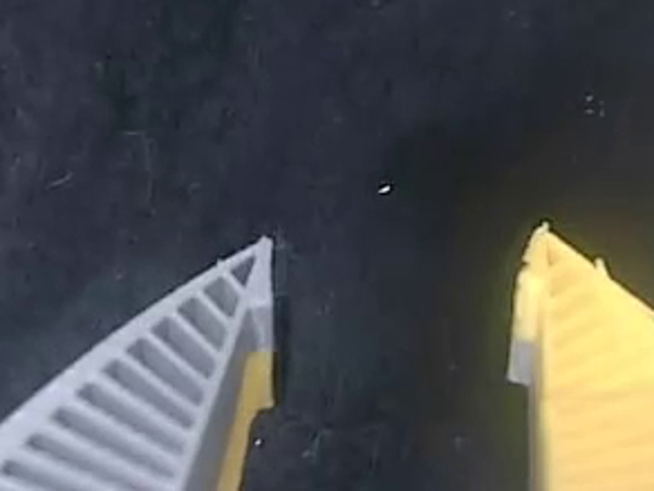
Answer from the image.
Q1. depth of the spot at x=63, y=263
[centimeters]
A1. ~16.0 cm

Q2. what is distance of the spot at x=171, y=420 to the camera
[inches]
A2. ~4.0 in

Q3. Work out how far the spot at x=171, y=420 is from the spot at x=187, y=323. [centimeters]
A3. ~1.5 cm

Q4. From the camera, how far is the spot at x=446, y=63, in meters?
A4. ~0.152 m

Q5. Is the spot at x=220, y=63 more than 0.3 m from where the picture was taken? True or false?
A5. false

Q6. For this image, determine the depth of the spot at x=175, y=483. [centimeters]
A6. ~9.4 cm

